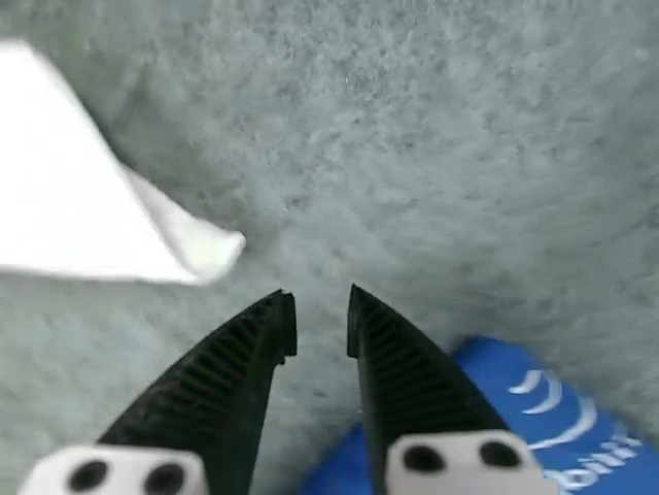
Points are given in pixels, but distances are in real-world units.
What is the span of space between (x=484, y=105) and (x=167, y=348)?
0.477ft

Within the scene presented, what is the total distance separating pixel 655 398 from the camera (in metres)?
0.21

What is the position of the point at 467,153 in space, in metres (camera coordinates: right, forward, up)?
(0.050, 0.162, 0.030)

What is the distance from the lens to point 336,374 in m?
0.20

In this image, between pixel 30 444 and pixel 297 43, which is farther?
pixel 30 444

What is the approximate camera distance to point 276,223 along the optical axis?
0.547 feet

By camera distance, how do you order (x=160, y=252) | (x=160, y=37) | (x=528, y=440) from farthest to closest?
(x=528, y=440)
(x=160, y=252)
(x=160, y=37)

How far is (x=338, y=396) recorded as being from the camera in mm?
199

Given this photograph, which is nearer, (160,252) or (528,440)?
(160,252)

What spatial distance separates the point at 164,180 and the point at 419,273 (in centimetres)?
9.8

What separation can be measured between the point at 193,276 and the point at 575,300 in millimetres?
150

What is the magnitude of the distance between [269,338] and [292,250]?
6.0 centimetres

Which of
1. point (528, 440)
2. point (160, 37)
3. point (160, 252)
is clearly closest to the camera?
point (160, 37)

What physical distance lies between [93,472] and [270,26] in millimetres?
124

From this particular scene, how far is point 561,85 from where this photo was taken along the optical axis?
6.09 inches

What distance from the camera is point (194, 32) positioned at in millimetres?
141

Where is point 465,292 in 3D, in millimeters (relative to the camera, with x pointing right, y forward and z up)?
(56, 184, -20)

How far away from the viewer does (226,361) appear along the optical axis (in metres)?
0.10

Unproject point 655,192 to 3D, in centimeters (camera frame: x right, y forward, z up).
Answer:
(12.2, 17.2, 1.8)

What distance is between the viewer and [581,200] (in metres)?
0.17

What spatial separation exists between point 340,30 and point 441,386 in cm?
10.7

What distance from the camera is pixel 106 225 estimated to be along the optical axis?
16.0cm

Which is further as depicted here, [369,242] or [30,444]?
[30,444]
